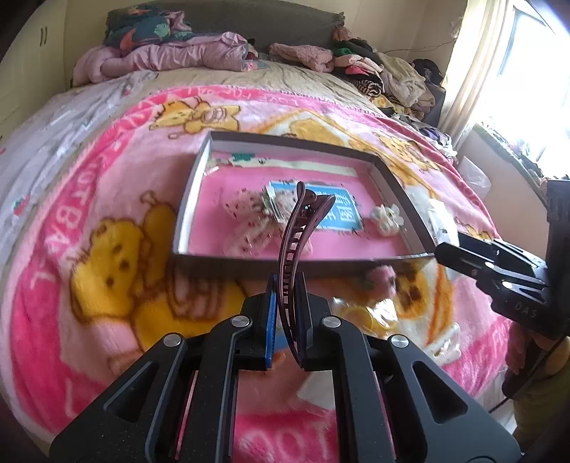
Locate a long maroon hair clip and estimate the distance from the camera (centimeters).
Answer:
(295,228), 11.7 centimeters

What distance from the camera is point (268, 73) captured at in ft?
3.134

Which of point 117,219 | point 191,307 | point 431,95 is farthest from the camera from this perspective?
point 431,95

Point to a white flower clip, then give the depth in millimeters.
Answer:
(386,219), 269 millimeters

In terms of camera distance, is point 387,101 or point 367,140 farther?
point 387,101

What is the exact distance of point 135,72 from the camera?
65.6cm

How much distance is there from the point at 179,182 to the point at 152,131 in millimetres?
202

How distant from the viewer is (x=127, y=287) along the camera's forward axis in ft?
0.528

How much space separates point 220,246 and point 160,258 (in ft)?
0.211

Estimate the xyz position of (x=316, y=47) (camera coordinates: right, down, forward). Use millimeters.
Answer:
(254, -1455, 1316)

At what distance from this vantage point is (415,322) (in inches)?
8.39

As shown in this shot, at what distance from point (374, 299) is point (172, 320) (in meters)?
0.191

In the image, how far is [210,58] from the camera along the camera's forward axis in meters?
0.863

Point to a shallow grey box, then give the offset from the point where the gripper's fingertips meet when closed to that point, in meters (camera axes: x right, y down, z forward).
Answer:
(190, 192), offset (-0.105, -0.074, 0.097)

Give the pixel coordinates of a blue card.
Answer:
(335,210)

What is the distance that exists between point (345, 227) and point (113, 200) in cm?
31.1

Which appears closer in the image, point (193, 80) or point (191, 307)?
point (191, 307)

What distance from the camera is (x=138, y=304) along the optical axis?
6.13 inches

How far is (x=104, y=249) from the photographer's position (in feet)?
0.607

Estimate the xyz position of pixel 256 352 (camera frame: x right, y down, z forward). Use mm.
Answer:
(-9, 40, 62)

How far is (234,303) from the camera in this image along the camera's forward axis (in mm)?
187
